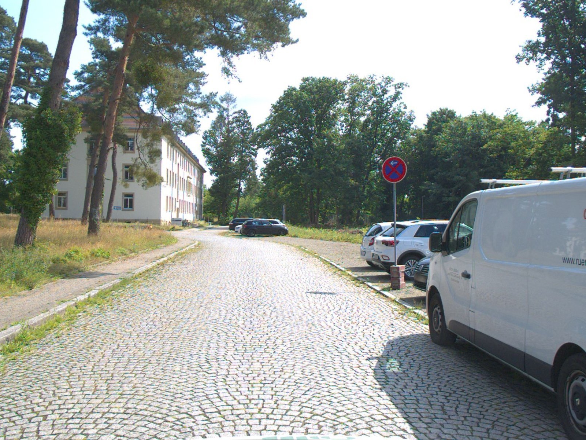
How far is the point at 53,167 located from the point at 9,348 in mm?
11616

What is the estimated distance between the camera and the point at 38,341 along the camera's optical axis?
767 cm

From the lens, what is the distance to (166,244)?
30.9m

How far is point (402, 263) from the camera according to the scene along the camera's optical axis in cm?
1596

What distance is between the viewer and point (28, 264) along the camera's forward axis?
12.0m

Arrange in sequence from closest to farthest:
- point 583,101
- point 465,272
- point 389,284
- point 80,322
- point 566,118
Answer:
point 465,272, point 80,322, point 389,284, point 583,101, point 566,118

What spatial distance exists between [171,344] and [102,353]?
83 centimetres

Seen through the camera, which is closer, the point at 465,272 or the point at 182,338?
the point at 465,272

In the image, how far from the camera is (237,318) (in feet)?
29.9

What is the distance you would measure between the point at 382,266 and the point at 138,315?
8.61m

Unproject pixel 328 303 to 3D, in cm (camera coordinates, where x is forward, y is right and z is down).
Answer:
(1119, 67, 150)

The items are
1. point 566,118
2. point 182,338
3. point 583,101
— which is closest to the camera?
point 182,338

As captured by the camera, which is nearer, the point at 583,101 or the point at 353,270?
the point at 353,270

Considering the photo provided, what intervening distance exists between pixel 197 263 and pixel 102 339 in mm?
12347

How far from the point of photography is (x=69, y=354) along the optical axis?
6795 millimetres

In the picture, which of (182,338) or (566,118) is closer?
(182,338)

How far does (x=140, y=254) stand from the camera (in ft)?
76.3

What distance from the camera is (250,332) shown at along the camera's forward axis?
316 inches

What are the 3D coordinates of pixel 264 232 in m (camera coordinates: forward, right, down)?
(52.65, -2.52, 1.03)

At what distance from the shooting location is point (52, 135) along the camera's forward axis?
17.3 meters

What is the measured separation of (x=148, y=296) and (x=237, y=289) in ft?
6.53

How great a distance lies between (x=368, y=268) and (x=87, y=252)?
9085 millimetres

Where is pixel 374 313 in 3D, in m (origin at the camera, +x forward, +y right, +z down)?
(10.33, 1.41, 1.54)
